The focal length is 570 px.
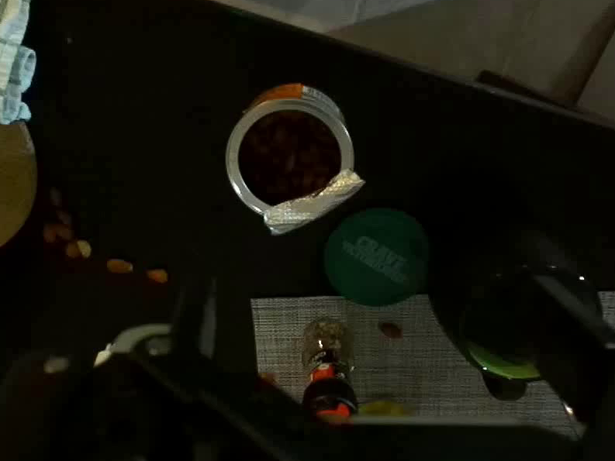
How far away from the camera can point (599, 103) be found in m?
1.095

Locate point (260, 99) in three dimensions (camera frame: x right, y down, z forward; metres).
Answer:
(-0.033, -0.090, 0.391)

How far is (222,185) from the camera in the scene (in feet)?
1.486

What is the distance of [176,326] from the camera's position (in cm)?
12.4

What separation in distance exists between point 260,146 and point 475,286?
0.176 metres

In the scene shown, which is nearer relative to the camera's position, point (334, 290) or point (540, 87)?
point (334, 290)

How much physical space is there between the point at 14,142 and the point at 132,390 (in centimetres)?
38.9

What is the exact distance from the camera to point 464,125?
0.439m

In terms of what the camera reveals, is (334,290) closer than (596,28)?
Yes

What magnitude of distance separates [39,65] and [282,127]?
0.191m

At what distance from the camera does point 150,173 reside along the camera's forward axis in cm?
44.8

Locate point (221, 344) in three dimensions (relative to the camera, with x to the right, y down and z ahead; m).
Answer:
(-0.079, 0.104, 0.514)

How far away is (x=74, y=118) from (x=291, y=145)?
0.172 meters

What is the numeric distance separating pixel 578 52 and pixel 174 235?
100.5 centimetres

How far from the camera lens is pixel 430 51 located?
1.153 meters

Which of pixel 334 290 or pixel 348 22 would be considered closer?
pixel 334 290

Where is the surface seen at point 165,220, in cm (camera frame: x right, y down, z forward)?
(-11.8, -0.8, 46.4)

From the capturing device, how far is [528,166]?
1.490ft

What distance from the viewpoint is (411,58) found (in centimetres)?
115.6

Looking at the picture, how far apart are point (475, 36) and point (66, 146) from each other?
3.053 ft

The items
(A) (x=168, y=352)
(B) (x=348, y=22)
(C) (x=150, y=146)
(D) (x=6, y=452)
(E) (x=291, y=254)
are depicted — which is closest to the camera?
(D) (x=6, y=452)

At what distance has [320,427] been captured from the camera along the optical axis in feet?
0.286

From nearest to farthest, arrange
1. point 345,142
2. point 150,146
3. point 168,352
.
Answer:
point 168,352
point 345,142
point 150,146
